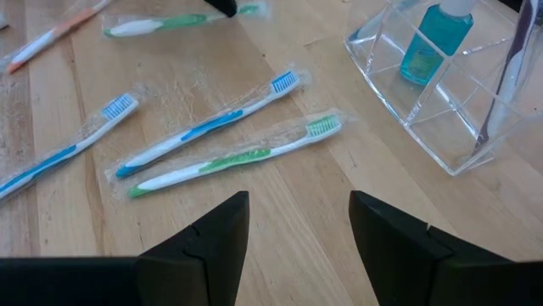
I need to point straight at the small mouthwash bottle at pixel (447, 20). How much left/right, how much up/down? 12.3 cm to the right and 7.8 cm up
I need the distance from the fingertips to the blue toothbrush at pixel (120, 109). 21.4 cm
What's the approach distance from the fingertips to the small mouthwash bottle at pixel (447, 20)? 13.6 cm
